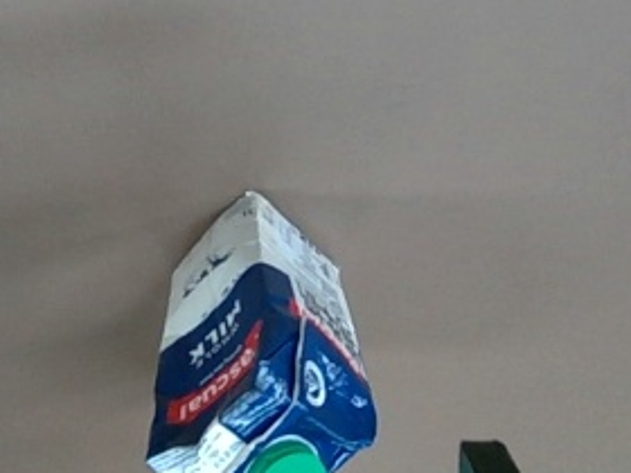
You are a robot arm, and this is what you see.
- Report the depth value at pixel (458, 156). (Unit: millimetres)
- approx. 524 mm
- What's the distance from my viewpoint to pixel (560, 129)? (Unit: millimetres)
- approx. 526 mm
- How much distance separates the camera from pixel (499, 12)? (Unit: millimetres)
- approx. 496 mm
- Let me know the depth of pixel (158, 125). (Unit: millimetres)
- approx. 496 mm
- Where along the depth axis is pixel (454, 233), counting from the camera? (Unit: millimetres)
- approx. 542 mm
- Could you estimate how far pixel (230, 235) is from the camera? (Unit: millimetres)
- approx. 476 mm
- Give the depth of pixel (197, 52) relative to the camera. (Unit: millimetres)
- approx. 484 mm
